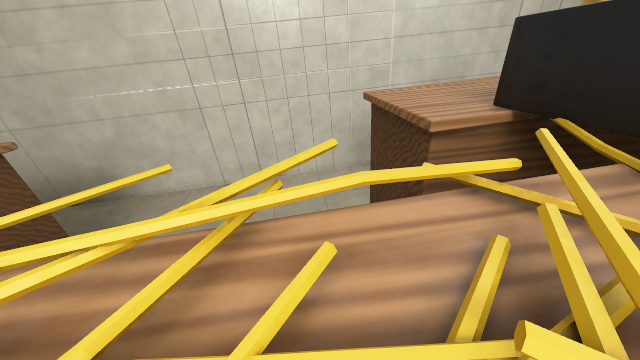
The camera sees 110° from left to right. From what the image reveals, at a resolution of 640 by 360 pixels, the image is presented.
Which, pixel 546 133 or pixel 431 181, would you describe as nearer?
pixel 546 133

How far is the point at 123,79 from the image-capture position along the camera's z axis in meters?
1.901

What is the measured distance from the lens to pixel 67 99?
1.913 metres

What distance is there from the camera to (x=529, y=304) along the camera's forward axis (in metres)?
0.208

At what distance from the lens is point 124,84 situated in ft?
6.293

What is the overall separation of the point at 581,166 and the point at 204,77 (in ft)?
8.057

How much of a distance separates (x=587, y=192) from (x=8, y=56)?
10.433 ft

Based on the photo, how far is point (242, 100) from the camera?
210.1 centimetres

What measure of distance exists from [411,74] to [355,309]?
243.8cm

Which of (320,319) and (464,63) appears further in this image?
(464,63)

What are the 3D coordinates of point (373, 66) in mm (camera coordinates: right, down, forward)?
(497, -1055, 2118)

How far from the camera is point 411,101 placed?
959 millimetres

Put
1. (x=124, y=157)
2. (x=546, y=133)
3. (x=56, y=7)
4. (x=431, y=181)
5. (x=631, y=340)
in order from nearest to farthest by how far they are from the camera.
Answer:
(x=631, y=340) → (x=546, y=133) → (x=431, y=181) → (x=56, y=7) → (x=124, y=157)

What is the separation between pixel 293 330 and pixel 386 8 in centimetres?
240.4

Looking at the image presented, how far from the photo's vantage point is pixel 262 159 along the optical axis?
7.852 ft

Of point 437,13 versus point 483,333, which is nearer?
point 483,333

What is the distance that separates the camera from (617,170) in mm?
384

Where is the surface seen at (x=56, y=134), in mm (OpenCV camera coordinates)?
(-2338, -404, 2023)

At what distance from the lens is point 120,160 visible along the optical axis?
220.1cm

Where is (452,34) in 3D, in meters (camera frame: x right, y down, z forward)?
(1.211, -1.330, 2.083)

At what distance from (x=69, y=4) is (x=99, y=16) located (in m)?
0.181

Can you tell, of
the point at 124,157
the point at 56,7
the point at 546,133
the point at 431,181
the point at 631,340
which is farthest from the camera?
the point at 124,157

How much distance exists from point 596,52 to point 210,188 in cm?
262.9
